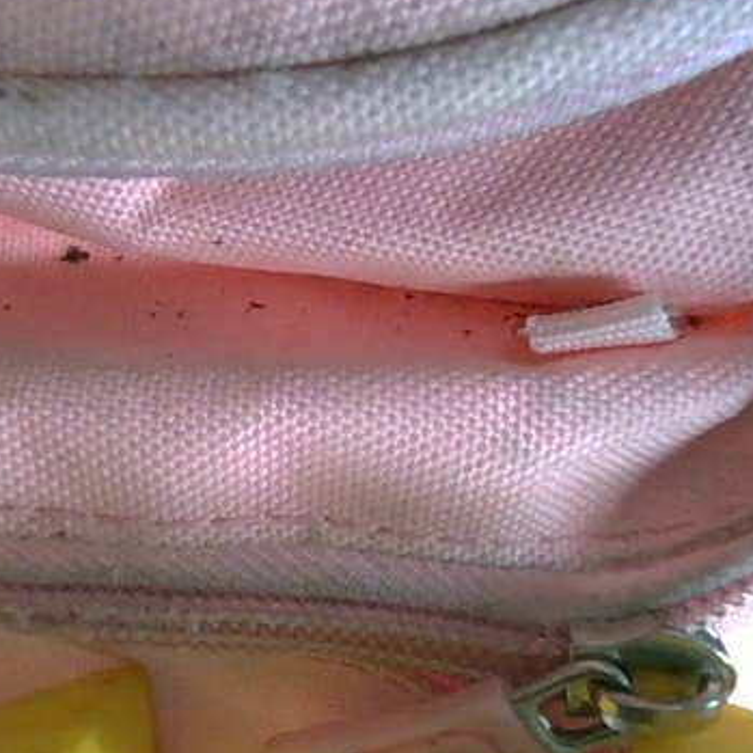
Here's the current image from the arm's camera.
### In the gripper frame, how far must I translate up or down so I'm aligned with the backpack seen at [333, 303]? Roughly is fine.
2 in up

